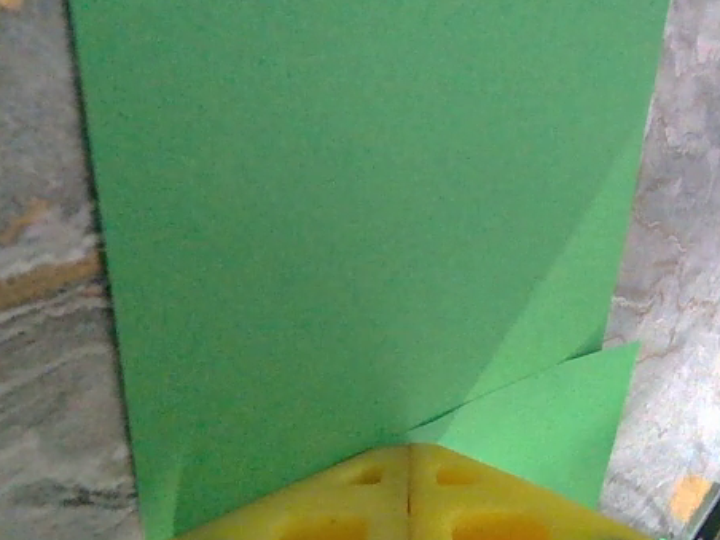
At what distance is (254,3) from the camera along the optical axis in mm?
53

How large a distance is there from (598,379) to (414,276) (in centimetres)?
7.9

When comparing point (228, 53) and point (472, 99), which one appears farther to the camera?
point (472, 99)

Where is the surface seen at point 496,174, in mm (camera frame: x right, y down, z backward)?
(19, -14, -88)

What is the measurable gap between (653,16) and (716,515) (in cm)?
42.8

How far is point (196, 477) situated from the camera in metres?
0.067

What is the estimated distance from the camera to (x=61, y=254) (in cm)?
4.9

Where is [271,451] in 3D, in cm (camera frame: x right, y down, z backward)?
(-1.0, 2.1, -7.4)

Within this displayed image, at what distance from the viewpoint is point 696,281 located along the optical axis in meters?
0.197

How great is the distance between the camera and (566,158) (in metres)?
0.101

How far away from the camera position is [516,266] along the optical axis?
0.327 ft

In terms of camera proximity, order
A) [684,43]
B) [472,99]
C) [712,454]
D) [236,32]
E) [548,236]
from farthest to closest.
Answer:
[712,454] → [684,43] → [548,236] → [472,99] → [236,32]

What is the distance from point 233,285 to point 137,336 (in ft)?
0.033

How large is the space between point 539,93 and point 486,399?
0.168 feet

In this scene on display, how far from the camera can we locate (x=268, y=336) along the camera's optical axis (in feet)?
0.221

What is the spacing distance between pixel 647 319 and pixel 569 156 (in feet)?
0.288

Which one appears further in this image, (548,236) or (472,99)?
(548,236)

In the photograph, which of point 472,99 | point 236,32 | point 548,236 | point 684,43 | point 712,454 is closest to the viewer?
point 236,32

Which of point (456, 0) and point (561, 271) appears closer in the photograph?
point (456, 0)

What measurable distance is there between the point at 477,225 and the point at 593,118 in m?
0.034

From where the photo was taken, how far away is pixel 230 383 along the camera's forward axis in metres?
0.066

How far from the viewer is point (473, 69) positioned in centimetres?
7.7

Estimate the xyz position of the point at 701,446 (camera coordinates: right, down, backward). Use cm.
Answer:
(17.3, 9.0, -30.8)
